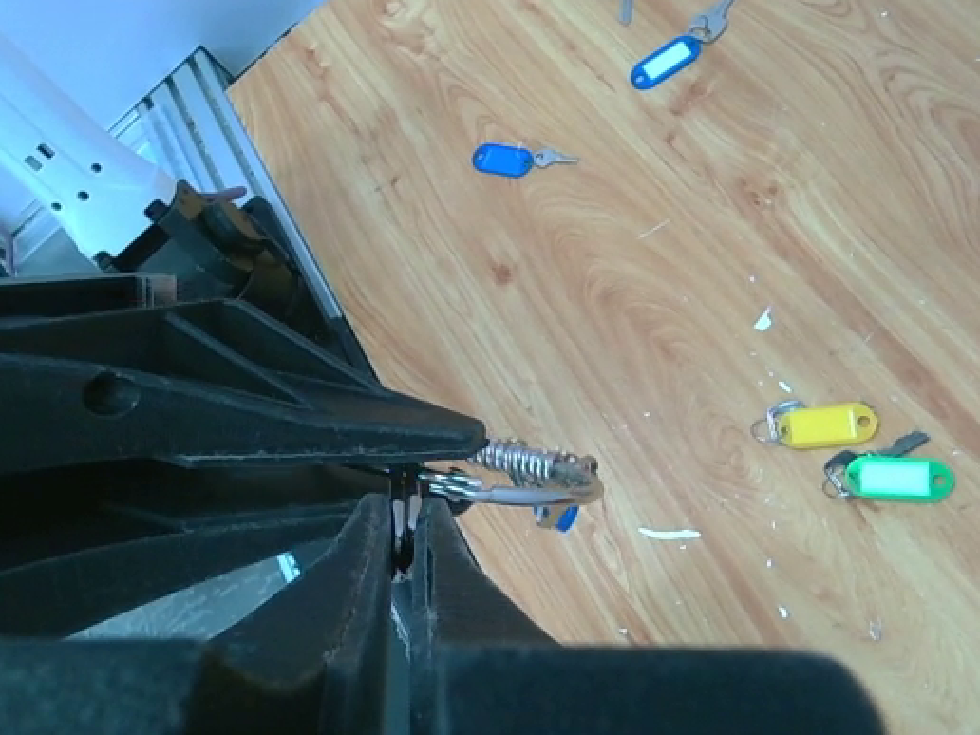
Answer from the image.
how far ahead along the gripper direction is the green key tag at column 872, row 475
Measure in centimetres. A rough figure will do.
15
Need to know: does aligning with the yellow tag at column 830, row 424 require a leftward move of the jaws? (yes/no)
no
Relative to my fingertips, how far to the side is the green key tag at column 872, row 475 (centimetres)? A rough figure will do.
23 right
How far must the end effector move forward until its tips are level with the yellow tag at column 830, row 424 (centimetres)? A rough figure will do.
18
